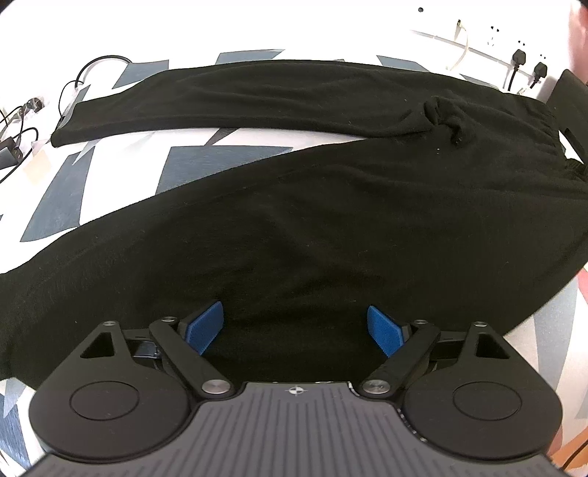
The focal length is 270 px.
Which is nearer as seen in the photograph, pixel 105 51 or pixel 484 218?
pixel 484 218

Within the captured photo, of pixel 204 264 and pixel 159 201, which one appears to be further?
pixel 159 201

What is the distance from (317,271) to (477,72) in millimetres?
543

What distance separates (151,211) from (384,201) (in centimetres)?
17.1

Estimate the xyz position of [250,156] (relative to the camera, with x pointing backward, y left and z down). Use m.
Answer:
(-0.227, 0.038, -0.075)

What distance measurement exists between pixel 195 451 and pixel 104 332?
2.50 inches

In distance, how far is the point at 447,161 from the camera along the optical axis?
0.221m

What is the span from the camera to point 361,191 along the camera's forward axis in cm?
20.0

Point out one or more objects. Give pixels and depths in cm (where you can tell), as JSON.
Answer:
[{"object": "black trousers", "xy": [294, 220]}, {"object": "white desk", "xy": [121, 161], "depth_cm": 22.9}]

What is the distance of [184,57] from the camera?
0.363 meters

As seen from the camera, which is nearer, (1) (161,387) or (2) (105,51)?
(1) (161,387)

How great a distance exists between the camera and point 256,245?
17.0 centimetres

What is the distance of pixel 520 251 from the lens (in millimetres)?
178

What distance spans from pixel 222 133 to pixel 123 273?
16.2cm

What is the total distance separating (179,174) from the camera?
21.7 centimetres

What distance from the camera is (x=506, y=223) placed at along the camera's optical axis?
18.9 centimetres

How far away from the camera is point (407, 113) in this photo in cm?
25.9

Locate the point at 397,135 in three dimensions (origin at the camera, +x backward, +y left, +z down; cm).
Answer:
(-23.7, -9.9, -10.4)
